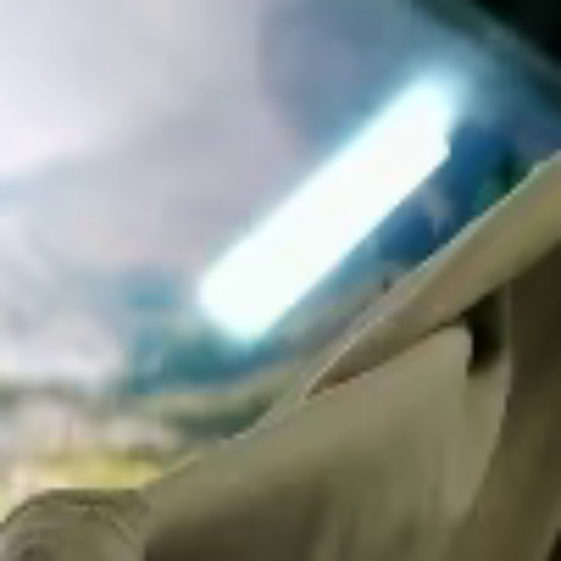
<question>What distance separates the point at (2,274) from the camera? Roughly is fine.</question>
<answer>84 cm or so.</answer>
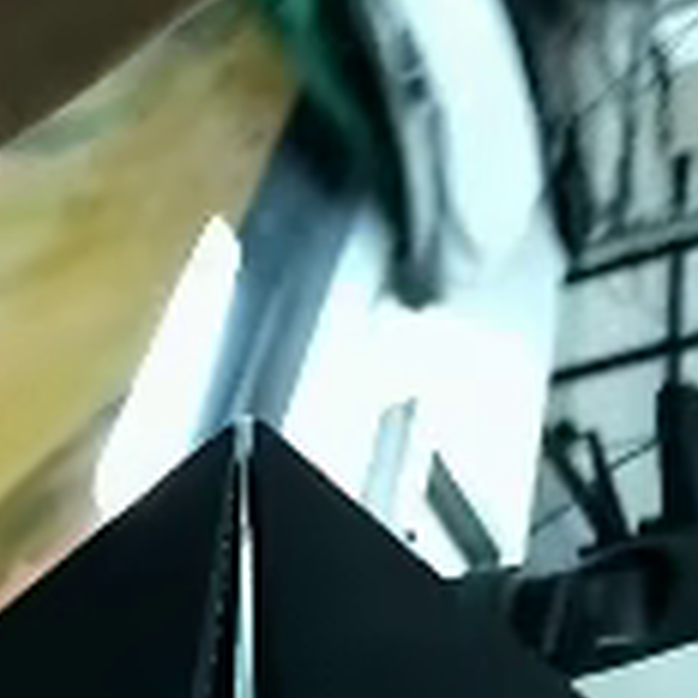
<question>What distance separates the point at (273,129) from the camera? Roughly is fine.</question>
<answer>83 cm or so.</answer>
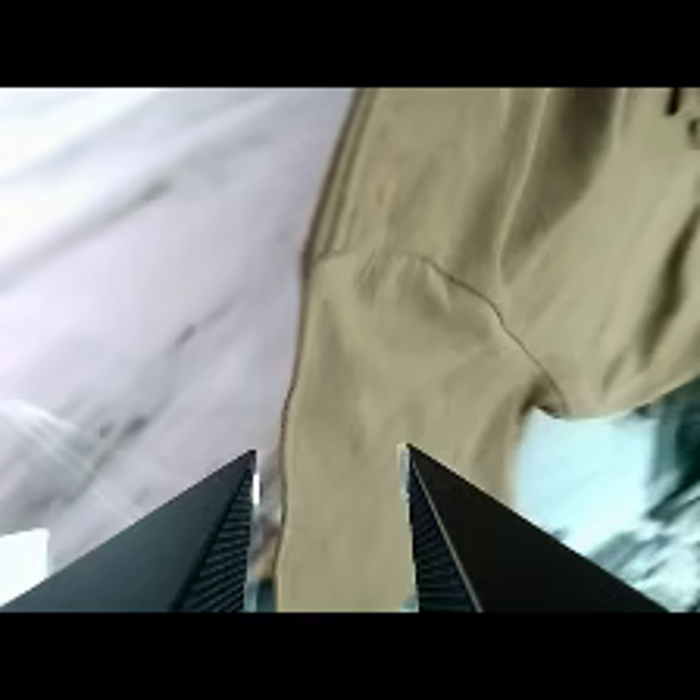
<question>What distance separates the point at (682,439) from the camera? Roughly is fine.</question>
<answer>79 cm or so.</answer>
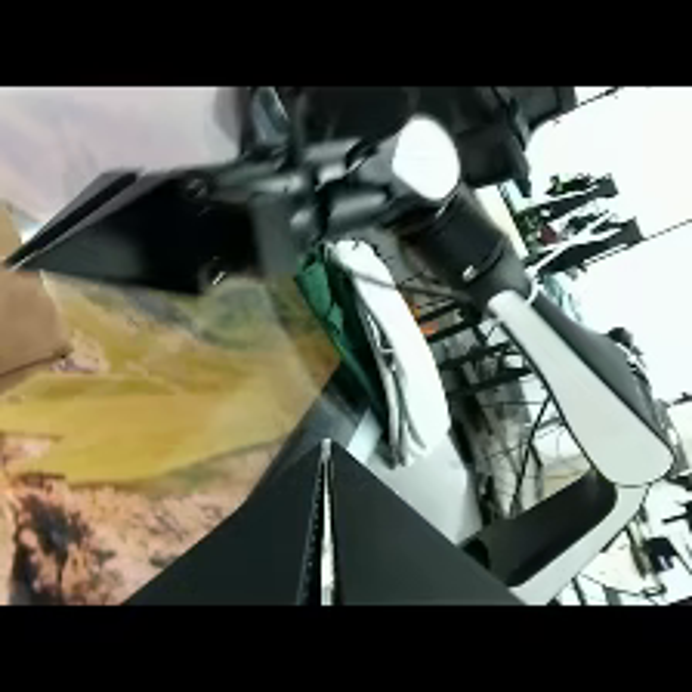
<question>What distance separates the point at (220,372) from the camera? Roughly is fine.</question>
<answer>75 cm or so.</answer>
